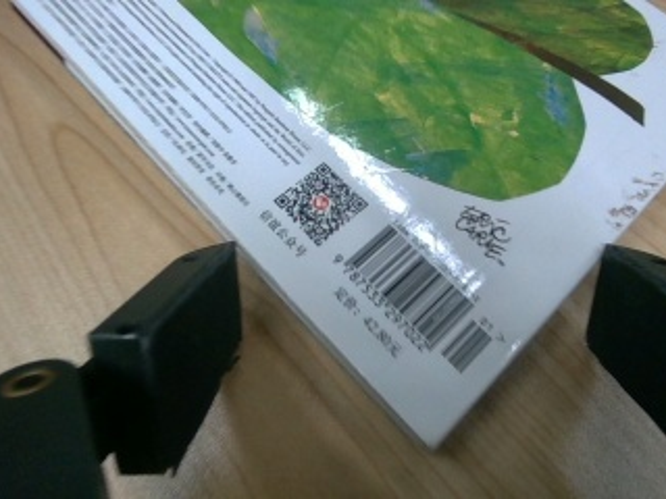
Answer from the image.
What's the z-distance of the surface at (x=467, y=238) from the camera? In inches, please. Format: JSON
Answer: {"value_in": 3.8}
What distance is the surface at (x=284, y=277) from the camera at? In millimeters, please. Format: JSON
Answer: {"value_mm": 96}
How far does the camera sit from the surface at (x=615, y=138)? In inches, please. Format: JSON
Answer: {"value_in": 4.1}
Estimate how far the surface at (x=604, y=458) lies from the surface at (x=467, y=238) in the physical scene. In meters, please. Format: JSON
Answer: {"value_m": 0.054}
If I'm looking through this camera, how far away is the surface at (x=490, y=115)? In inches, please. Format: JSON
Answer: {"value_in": 4.3}
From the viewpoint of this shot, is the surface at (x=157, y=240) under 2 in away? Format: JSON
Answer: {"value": false}
